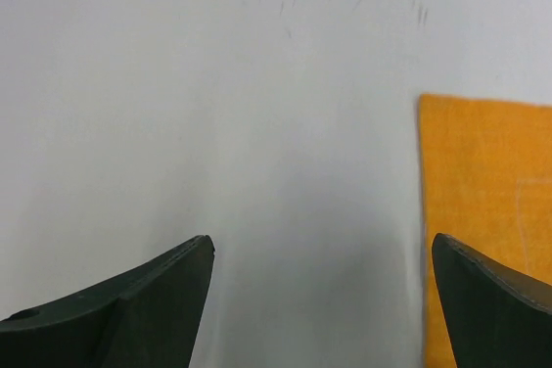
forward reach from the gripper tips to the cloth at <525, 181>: 4.2 cm
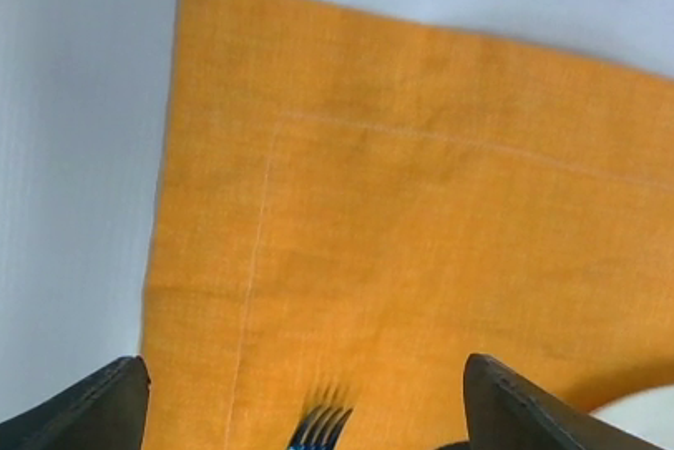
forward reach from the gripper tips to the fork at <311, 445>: 6.6 cm
